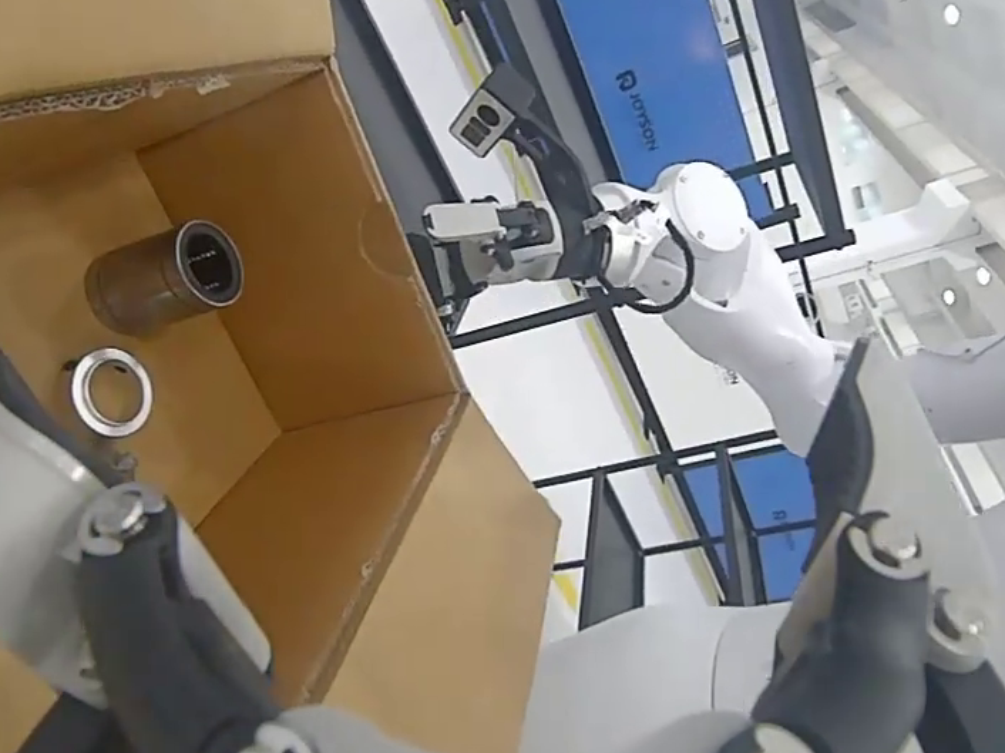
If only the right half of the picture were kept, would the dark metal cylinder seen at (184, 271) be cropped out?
yes
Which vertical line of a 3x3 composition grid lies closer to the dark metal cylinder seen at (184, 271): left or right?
left
